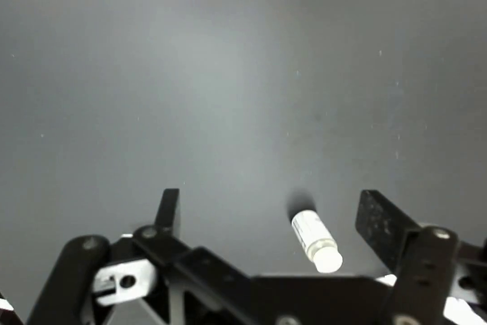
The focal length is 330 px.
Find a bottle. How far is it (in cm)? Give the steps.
Location: (314, 236)
Edges: (297, 213), (335, 271)
Apparent span = √((335 - 297)² + (271 - 213)²) = 69 px
Physical span ≈ 11.5 cm
Distance = focal length · physical span / apparent span = 330 · 11.5 / 69 = 55.0 cm
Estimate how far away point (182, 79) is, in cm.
46.2
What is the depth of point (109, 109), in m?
0.471
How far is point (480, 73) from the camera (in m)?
0.508
